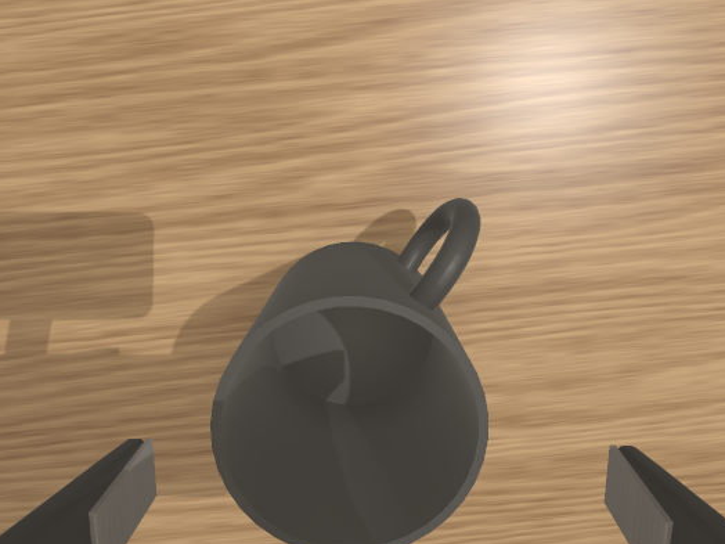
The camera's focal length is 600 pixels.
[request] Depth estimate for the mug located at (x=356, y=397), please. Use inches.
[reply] 11.6 inches
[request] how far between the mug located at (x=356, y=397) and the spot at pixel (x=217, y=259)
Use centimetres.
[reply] 9.4 centimetres
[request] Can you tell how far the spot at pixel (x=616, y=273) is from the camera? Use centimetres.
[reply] 28.7 centimetres
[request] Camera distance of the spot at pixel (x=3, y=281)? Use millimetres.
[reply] 286 millimetres
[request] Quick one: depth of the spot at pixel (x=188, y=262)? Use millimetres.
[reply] 285 millimetres
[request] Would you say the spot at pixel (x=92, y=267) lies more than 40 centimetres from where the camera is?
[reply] no
